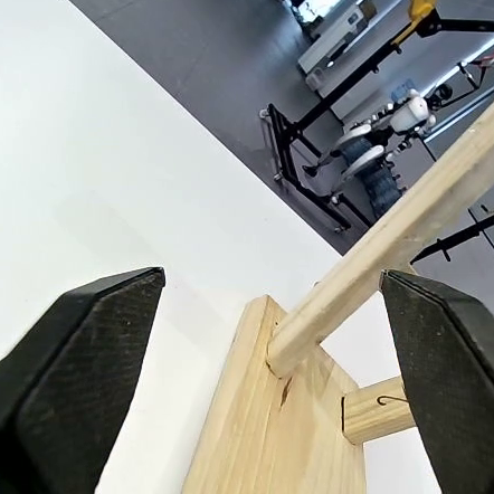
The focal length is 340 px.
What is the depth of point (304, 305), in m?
0.243
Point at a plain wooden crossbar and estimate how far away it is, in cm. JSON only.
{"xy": [420, 203], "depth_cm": 19.5}
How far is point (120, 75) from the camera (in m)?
0.332
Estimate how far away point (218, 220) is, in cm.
33.9
